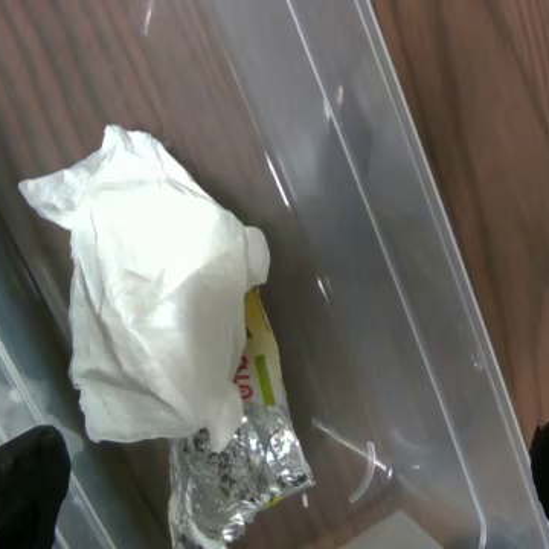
Tell me the along-axis distance from the gripper's tips to the white tissue at (170, 258).
(A) 20.1 centimeters (B) 9.8 centimeters
=> B
Exercise: find the lateral displacement from the fingertips to the white tissue at (170, 258).
(A) left 4.8 centimeters (B) right 4.8 centimeters
=> A
